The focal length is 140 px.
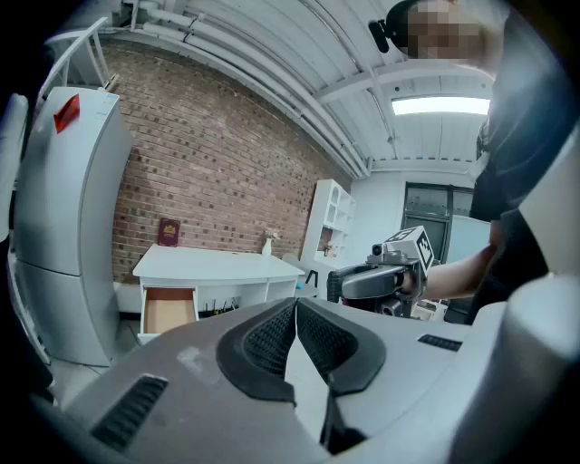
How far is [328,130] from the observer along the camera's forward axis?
1.617 metres

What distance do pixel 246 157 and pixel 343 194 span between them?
1.515 meters

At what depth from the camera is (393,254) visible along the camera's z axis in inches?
7.57

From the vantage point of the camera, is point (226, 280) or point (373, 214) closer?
point (226, 280)

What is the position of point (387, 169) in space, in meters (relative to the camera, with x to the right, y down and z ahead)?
(1.900, -1.279, 2.325)

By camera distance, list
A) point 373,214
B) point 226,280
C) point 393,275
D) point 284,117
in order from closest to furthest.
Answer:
1. point 393,275
2. point 226,280
3. point 284,117
4. point 373,214

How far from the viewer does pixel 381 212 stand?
7.740ft

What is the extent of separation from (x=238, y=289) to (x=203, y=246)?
1.869 ft

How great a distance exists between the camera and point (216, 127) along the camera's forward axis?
3.208 ft

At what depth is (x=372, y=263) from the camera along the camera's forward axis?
0.225 metres

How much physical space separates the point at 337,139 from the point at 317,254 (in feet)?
6.005

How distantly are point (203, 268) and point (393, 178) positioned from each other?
3.274 m

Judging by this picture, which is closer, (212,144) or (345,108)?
(212,144)

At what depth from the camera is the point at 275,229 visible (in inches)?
66.02

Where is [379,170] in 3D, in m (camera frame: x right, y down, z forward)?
(1.763, -1.263, 2.426)

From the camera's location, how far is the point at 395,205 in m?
2.222

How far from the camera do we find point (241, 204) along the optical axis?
1.319 metres

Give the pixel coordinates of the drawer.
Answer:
[169,312]
